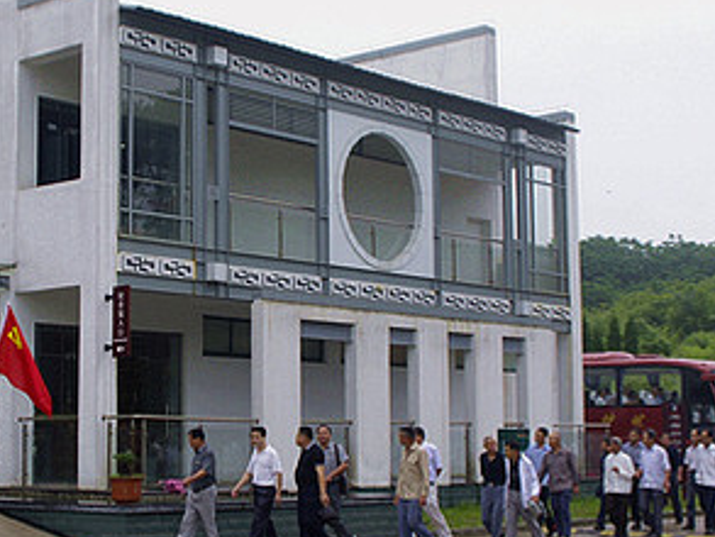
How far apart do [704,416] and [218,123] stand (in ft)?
49.8

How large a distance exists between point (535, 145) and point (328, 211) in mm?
6825

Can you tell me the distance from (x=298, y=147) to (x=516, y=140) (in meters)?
4.46

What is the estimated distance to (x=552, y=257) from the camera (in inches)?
1167

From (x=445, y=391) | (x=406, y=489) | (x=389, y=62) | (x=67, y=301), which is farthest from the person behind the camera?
(x=389, y=62)

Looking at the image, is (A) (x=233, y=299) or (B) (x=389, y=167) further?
(B) (x=389, y=167)

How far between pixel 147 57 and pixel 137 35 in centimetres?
36

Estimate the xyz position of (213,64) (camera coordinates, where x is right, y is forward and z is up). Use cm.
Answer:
(-226, 2221, 320)

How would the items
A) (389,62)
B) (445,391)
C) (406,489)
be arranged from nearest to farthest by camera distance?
(406,489) → (445,391) → (389,62)

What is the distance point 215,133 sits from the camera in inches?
880

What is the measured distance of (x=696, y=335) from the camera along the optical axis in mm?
81906

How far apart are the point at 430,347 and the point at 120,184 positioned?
7.54 meters

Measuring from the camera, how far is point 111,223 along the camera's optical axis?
66.2ft

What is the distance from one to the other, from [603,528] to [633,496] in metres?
0.71

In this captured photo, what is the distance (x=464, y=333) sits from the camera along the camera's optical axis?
26840mm

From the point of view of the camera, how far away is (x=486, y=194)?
30744 millimetres

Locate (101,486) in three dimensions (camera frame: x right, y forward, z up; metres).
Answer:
(-3.60, 19.75, -3.08)

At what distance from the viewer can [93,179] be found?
20.2 m

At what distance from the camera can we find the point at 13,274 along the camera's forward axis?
2108cm

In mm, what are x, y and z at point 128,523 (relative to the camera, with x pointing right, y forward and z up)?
(-3005, 18472, -3352)

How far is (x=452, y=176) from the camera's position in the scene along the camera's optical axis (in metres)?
29.4

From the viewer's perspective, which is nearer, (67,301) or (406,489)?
(406,489)

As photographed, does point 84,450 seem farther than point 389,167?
No
